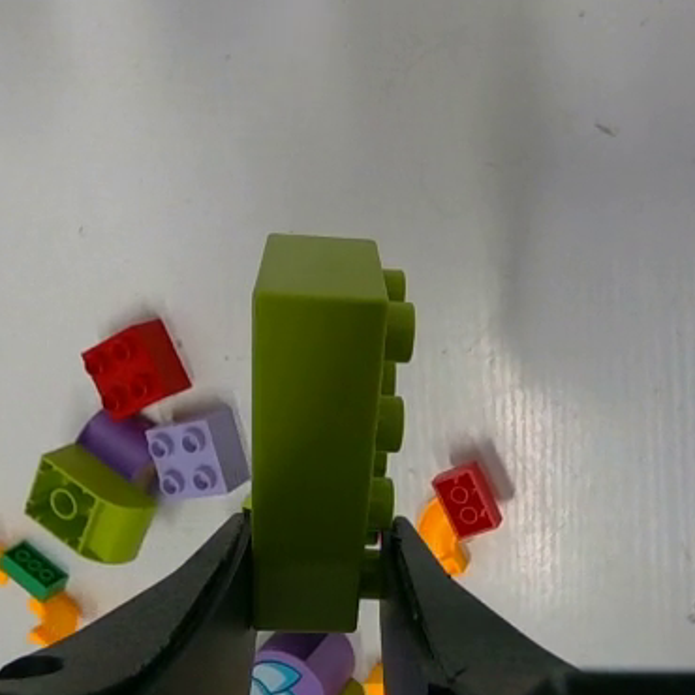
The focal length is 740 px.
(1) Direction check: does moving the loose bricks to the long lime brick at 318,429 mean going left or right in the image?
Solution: right
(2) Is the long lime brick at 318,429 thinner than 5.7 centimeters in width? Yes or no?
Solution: Yes.
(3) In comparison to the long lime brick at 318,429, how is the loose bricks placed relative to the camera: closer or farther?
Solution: farther
